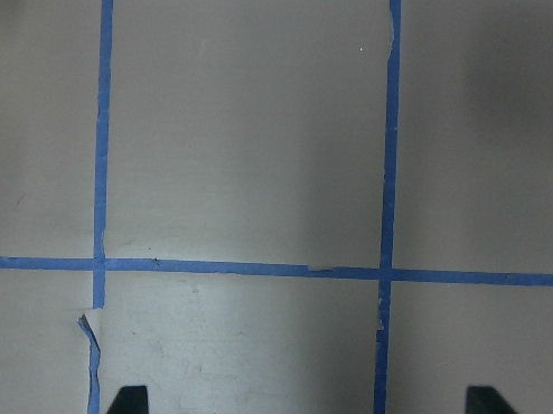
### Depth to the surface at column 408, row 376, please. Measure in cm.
approximately 43.5 centimetres

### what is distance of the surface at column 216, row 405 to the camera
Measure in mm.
approximately 434 millimetres

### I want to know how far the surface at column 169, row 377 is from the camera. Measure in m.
approximately 0.434 metres

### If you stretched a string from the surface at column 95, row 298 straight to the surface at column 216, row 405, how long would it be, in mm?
approximately 136 millimetres

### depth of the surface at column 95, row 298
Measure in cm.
approximately 43.4 centimetres

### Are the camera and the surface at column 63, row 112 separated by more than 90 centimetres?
no

